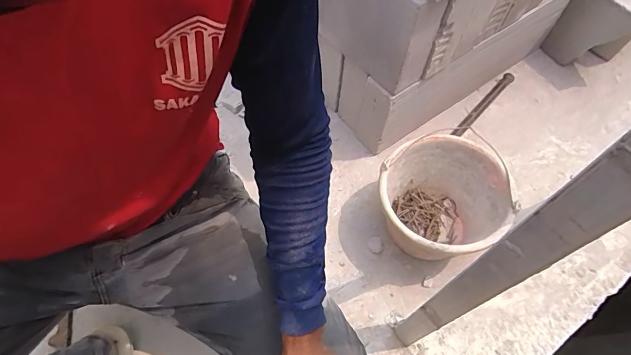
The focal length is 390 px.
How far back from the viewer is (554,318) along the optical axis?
2.537ft

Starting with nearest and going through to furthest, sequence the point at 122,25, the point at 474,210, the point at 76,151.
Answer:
the point at 122,25 → the point at 76,151 → the point at 474,210

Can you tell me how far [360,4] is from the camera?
72.5 centimetres

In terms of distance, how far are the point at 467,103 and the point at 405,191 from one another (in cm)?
35.2

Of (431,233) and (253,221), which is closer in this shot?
(253,221)

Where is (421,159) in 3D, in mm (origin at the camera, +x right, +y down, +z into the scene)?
(217, -35, 849)

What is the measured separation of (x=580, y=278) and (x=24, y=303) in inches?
36.96

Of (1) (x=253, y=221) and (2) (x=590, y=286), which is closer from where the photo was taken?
(1) (x=253, y=221)

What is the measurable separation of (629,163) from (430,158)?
61.4 cm

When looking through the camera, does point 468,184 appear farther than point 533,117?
No

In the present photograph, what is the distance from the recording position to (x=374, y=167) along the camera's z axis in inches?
36.89

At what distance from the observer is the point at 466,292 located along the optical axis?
45.0 cm

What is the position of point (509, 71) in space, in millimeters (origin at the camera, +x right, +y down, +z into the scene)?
(500, -273, 1090)

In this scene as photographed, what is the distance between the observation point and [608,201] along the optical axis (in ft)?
0.844

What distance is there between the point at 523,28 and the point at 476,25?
326 millimetres

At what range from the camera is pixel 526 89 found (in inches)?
42.81

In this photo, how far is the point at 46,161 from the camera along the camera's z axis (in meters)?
0.269

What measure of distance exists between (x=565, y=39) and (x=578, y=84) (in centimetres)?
12.4

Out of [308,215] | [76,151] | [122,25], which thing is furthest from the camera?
[308,215]

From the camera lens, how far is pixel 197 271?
501mm

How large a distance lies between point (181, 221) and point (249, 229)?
0.097 meters

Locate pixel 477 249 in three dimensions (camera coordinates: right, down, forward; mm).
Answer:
(266, 121, 673)

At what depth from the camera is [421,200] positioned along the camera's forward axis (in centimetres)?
87.3
